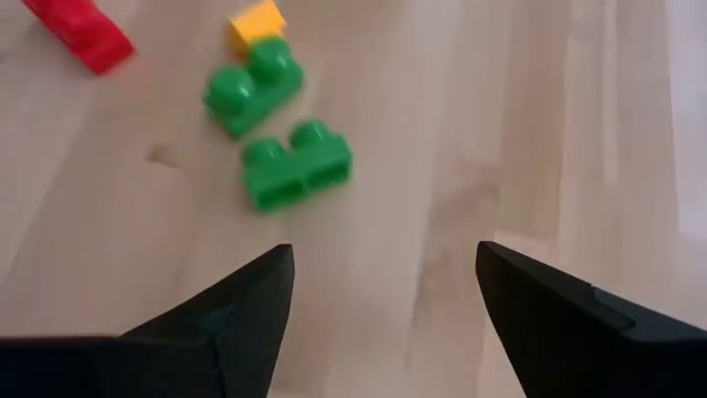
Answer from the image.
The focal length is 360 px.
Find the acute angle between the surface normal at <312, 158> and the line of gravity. 5°
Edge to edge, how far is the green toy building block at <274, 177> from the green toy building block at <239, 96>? 1.6cm
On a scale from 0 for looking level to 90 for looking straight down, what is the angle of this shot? 72°
